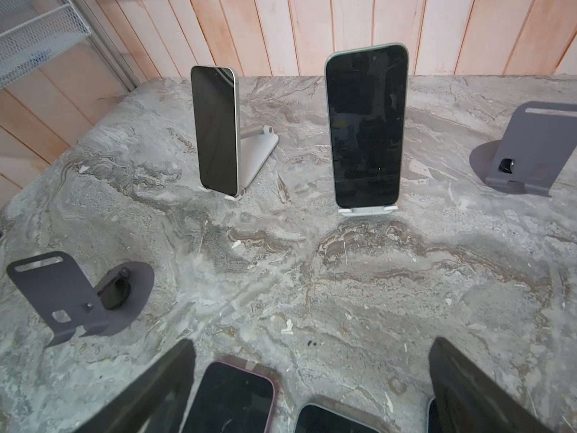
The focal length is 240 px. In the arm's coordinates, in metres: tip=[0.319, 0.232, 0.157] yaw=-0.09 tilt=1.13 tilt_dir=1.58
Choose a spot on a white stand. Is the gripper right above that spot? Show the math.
White stand: pixel (365, 210)
Spot straight below the gripper: (341, 383)
Error right in the image: about 0.043 m
Error up in the image: about 0.158 m
Image right, in the arm's axes = (cos(yaw), sin(yaw)) = (cos(-0.09), sin(-0.09)) = (0.996, -0.090)
Image up, in the arm's axes = (-sin(yaw), cos(yaw)) = (0.090, 0.996)
Move = error right * image right + error up * image up = 0.043 * (0.996, -0.090) + 0.158 * (0.090, 0.996) = (0.057, 0.153) m
New position = tip + move = (0.319, 0.232) + (0.057, 0.153) = (0.376, 0.385) m
Length of the move = sqrt(0.057^2 + 0.153^2) = 0.163 m
Lined up (within 0.02 m)? 0.163 >= 0.02, so no
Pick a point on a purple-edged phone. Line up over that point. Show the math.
Purple-edged phone: pixel (232, 404)
Spot straight below the gripper: (341, 383)
Error right in the image: about -0.092 m
Error up in the image: about -0.012 m
Image right, in the arm's axes = (cos(yaw), sin(yaw)) = (cos(-0.09), sin(-0.09)) = (0.996, -0.090)
Image up, in the arm's axes = (-sin(yaw), cos(yaw)) = (0.090, 0.996)
Move = error right * image right + error up * image up = -0.092 * (0.996, -0.090) + (-0.012) * (0.090, 0.996) = (-0.093, -0.004) m
New position = tip + move = (0.319, 0.232) + (-0.093, -0.004) = (0.226, 0.228) m
Length of the move = sqrt((-0.093)^2 + (-0.004)^2) = 0.093 m
Lined up before the move (within 0.02 m)? 0.093 >= 0.02, so no
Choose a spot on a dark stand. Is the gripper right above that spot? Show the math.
Dark stand: pixel (517, 163)
Spot straight below the gripper: (341, 383)
Error right in the image: about 0.205 m
Error up in the image: about 0.176 m
Image right, in the arm's axes = (cos(yaw), sin(yaw)) = (cos(-0.09), sin(-0.09)) = (0.996, -0.090)
Image up, in the arm's axes = (-sin(yaw), cos(yaw)) = (0.090, 0.996)
Move = error right * image right + error up * image up = 0.205 * (0.996, -0.090) + 0.176 * (0.090, 0.996) = (0.220, 0.157) m
New position = tip + move = (0.319, 0.232) + (0.220, 0.157) = (0.539, 0.389) m
Length of the move = sqrt(0.220^2 + 0.157^2) = 0.270 m
Lined up (within 0.02 m)? 0.270 >= 0.02, so no
